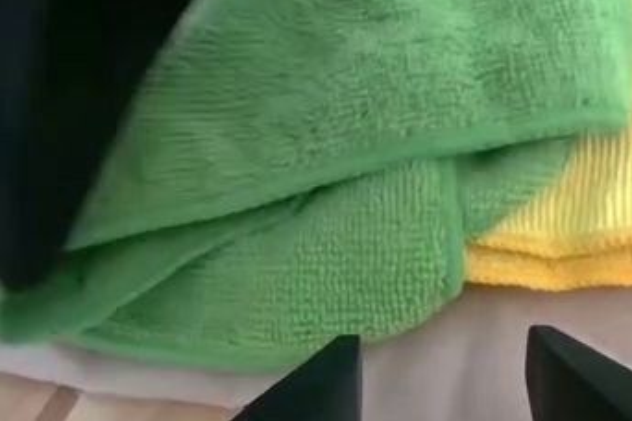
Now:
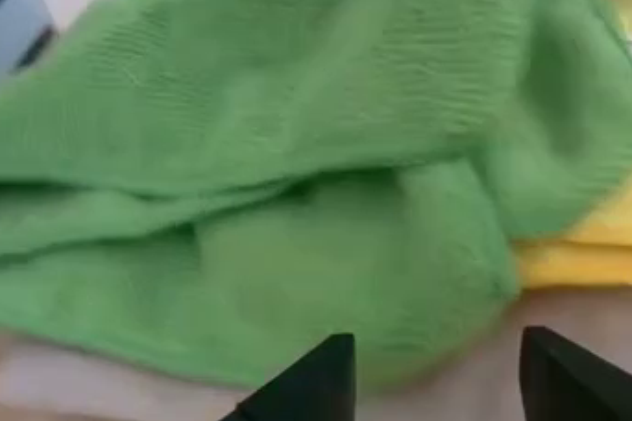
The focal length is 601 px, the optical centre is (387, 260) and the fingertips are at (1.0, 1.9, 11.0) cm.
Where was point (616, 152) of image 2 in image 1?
[532, 168]
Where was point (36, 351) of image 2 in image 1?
out of view
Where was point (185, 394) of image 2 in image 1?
[121, 367]
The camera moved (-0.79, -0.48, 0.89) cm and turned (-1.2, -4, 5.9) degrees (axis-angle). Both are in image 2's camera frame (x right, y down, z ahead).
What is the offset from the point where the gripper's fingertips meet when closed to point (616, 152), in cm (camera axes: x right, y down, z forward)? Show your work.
Match in image 1: (532, 168)
Lens distortion: small
With the camera's turn undone = (532, 168) rotated by (1.2, 4, -5.9) degrees = (567, 136)
Shift in x = 567 − 616 = -49 px
Pixels from centre = 567 − 387 = 180 px
Depth = (focal length × move right − pixels from centre × move ahead) / shift = (601 × (-0.79) − 180 × 0.89) / (-49) = (-474.79 − 160.2) / (-49) = -634.99 / (-49) = 13.0 cm
Right of the camera = (x − centre x) × depth / focal length = (616 − 387) × 13.0 / 601 = 5.0 cm
Down from the camera = (y − centre y) × depth / focal length = (152 − 260) × 13.0 / 601 = -2.3 cm
From the fingertips = (right, down, depth) − fingertips = (5.0, -2.3, 13.0) − (1.0, 1.9, 11.0) = (4.0, -4.2, 2.0) cm
Between the fingers? no
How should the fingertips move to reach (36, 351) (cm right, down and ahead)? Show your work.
Match in image 1: out of view, so can't triangulate
Depth by eye ≈ 17.5 cm
Right of the camera = (x − centre x) × depth / focal length = (36 − 387) × 17.5 / 601 = -10.2 cm
Down from the camera = (y − centre y) × depth / focal length = (351 − 260) × 17.5 / 601 = 2.6 cm
From the fingertips = (right, down, depth) − fingertips = (-10.2, 2.6, 17.5) − (1.0, 1.9, 11.0) = (-11.2, 0.7, 6.5) cm
Between the fingers? no
